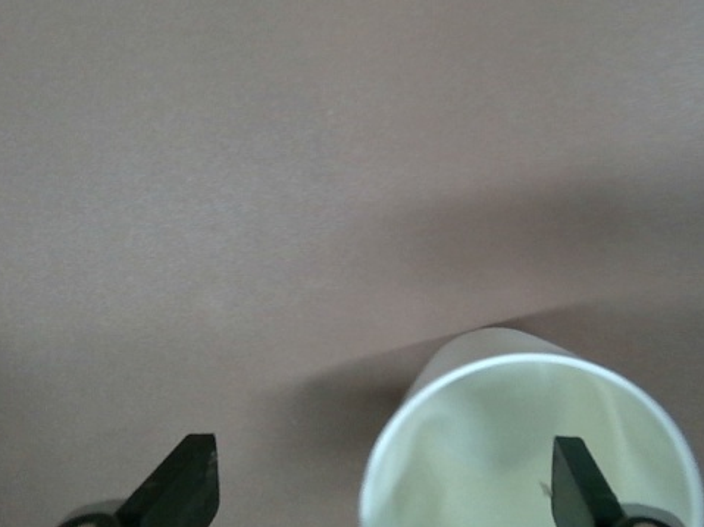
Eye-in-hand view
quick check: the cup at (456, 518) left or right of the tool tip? To line up with the cup, the gripper must shift right.
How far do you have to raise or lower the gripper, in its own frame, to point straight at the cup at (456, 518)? The TCP, moving up or down in the tool frame to center on the cup at (456, 518), needs to go 27 millimeters down.
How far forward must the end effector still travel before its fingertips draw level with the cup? To be level with the cup, the gripper must still advance 20 millimeters.
